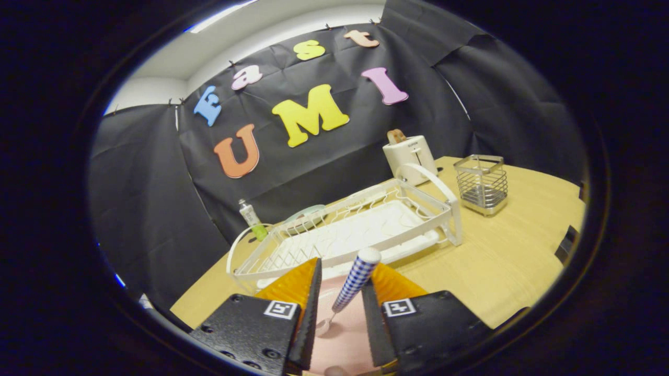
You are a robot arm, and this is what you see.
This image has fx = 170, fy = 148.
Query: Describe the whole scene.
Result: A gripper with black and orange fingers is at a utensil with a blue-and-white checkered handle, above a pink surface. Behind it, a white dish rack, a toaster, a metal holder and a small bottle sit on a light wooden table. Colourful letters spelling "Fast UMI" hang on a black cloth backdrop.
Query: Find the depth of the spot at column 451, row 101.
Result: roughly 69.4cm
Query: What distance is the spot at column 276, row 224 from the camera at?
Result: roughly 78.2cm
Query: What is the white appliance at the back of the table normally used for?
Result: Toasting bread.
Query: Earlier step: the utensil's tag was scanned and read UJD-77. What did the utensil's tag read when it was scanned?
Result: The utensil's tag read UJD-77.
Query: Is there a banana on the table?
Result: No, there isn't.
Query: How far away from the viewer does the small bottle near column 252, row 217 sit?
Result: roughly 60.1cm
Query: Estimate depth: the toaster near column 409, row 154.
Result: roughly 49.1cm
